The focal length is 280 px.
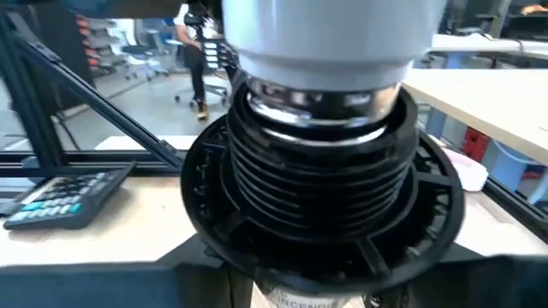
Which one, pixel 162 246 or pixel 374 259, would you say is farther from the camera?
pixel 162 246

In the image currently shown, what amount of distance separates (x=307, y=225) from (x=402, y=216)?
0.073 feet

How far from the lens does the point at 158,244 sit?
1.076 ft

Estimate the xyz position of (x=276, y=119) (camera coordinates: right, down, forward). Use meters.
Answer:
(0.001, -0.007, 0.059)

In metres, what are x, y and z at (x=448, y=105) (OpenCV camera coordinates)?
(0.388, -0.103, 0.603)

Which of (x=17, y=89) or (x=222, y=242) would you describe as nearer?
(x=222, y=242)

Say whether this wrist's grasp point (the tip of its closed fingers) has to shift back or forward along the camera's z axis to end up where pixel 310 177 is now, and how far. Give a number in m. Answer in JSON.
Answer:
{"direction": "back", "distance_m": 0.050}

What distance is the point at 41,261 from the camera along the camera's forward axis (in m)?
0.304

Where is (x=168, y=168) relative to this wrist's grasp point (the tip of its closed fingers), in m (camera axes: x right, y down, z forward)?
(-0.187, 0.008, 0.353)

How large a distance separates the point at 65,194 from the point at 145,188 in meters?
0.104

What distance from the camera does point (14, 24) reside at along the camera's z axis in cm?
36.5

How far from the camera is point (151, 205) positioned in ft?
1.305

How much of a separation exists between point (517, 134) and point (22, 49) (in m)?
0.764

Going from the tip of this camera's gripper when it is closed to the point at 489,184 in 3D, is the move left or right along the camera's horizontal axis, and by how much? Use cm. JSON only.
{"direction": "right", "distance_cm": 31.9}

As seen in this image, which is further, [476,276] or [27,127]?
[27,127]

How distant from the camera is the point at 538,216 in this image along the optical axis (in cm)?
34.5

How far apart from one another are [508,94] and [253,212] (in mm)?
853

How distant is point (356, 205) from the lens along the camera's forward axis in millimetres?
62

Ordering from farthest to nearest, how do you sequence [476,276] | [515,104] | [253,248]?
[515,104]
[253,248]
[476,276]

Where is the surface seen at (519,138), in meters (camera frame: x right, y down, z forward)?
(0.402, -0.023, 0.444)

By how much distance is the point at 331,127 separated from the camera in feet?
0.188

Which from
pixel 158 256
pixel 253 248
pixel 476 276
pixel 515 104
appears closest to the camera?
pixel 476 276

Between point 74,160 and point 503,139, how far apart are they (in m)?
0.751

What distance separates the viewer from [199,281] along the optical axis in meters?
0.043

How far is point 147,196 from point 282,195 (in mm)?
409

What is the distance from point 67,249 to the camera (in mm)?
320

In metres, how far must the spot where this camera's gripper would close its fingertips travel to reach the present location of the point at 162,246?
0.273
